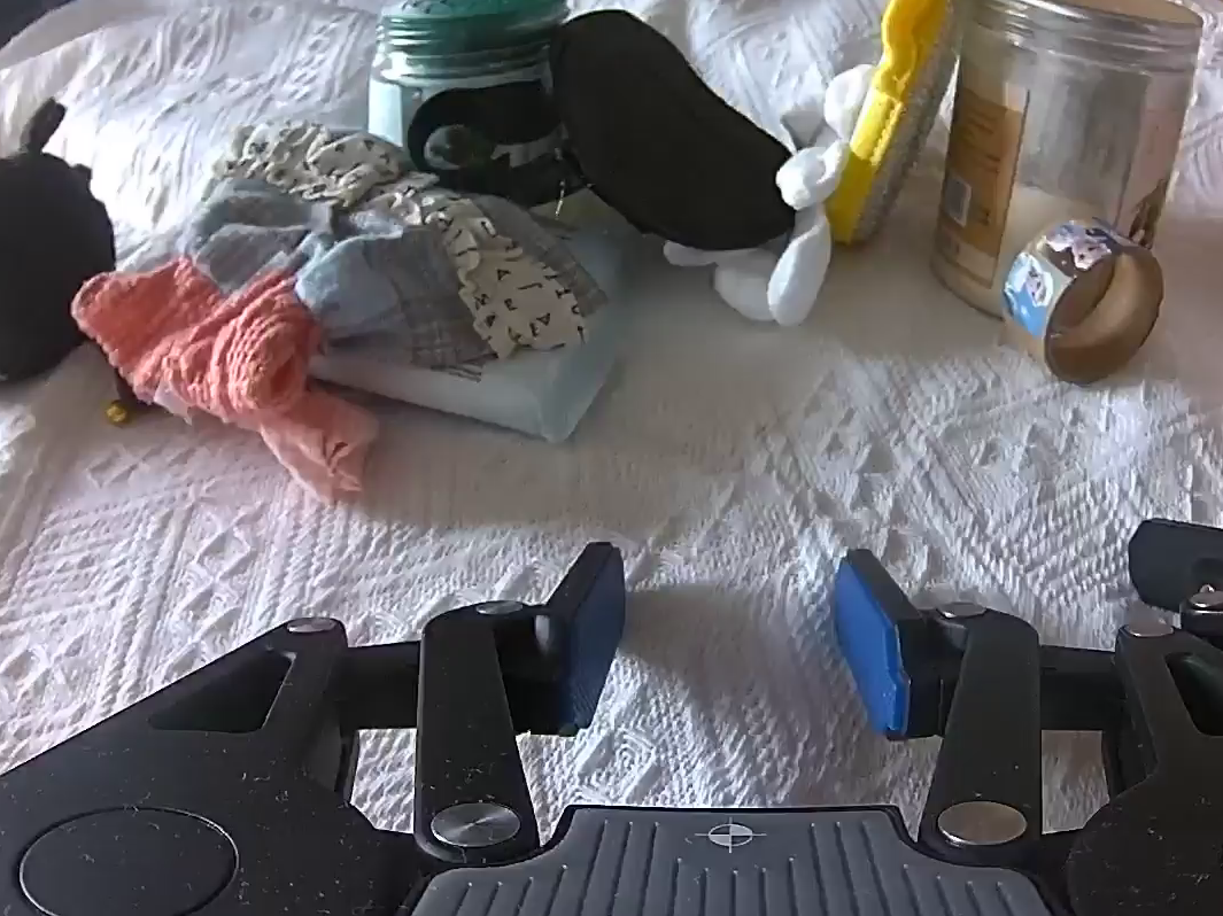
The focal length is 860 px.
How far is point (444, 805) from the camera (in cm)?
6.4
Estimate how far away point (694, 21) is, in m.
0.400
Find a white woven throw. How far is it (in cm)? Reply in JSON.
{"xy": [13, 565], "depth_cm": 15.1}
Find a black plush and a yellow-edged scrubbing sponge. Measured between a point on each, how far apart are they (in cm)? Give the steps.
Black plush: pixel (664, 150), depth ≈ 25.1 cm
Yellow-edged scrubbing sponge: pixel (926, 6), depth ≈ 21.3 cm
Difference across the image ≈ 7.9 cm
Depth difference = 25.1 - 21.3 = 3.8 cm
Distance = sqrt(difference across the image^2 + depth difference^2) = sqrt(7.9^2 + 3.8^2) = 8.8 cm
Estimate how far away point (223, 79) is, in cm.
34.1
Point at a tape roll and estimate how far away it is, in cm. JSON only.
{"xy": [1084, 290], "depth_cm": 21.3}
